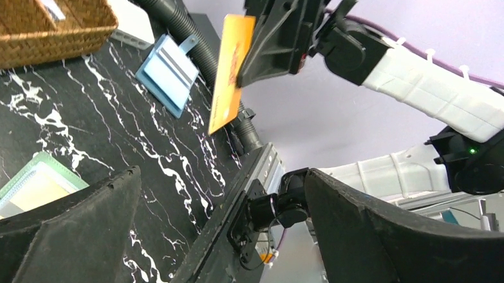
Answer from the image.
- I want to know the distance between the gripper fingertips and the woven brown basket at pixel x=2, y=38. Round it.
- 22 centimeters.
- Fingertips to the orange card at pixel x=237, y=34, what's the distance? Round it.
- 11 centimeters.
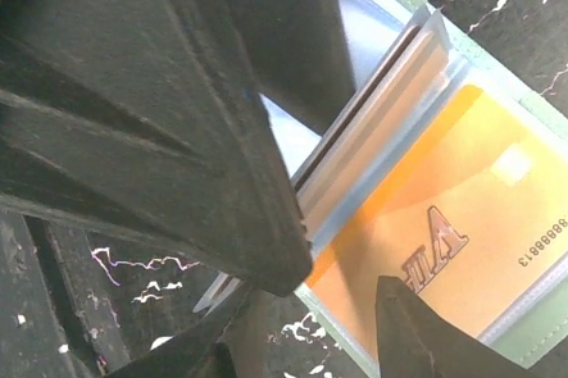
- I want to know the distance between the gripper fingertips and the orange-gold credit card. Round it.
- 6 centimeters.
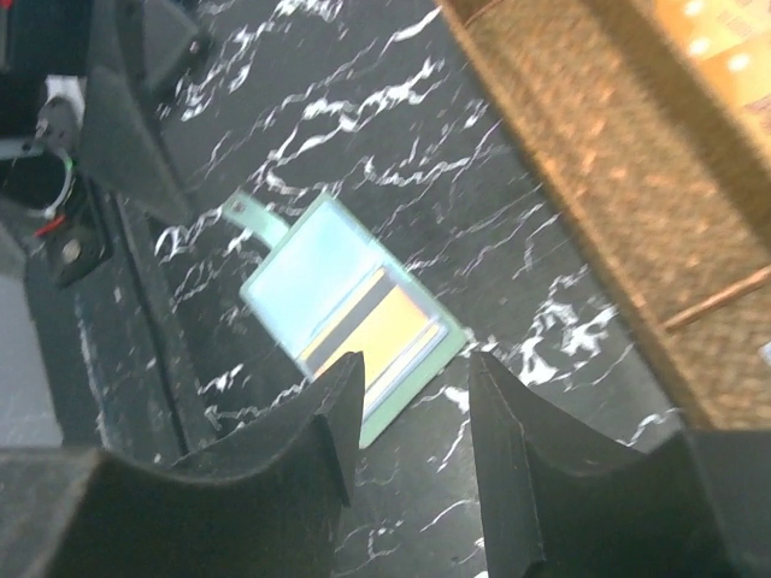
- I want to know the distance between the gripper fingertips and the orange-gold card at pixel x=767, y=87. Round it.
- 27 centimeters.
